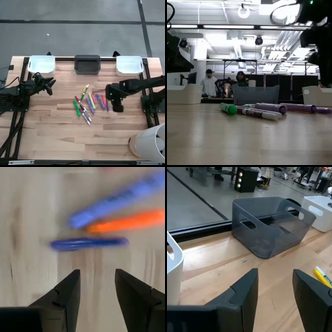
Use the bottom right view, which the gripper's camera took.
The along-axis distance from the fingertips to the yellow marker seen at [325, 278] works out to 17.9 cm.
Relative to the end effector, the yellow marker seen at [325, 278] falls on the right.
